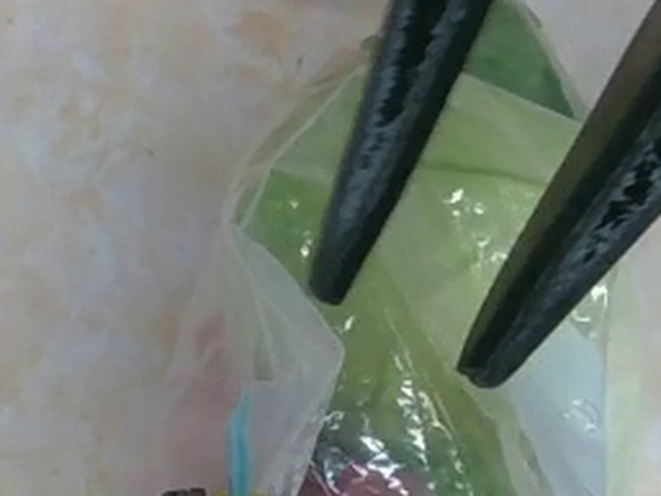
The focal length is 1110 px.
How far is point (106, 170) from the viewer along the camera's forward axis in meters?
0.411

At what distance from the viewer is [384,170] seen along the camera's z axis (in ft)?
0.402

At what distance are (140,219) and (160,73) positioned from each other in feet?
0.177

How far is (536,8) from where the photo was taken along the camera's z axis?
0.403m

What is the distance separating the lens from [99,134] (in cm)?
41.3

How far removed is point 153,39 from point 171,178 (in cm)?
5.2

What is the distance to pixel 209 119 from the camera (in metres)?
0.409

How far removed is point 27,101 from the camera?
41.7 centimetres

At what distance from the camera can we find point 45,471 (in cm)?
39.9

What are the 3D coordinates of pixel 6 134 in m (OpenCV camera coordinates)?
(-0.122, -0.042, 0.416)

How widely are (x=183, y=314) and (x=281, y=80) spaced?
0.091 meters

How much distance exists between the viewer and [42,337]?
15.95 inches

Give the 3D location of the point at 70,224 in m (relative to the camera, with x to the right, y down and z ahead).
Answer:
(-0.097, -0.008, 0.410)

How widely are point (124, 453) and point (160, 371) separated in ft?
0.108

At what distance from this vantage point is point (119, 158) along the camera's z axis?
1.348 ft

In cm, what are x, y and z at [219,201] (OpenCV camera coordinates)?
(-4.1, -1.6, 40.5)
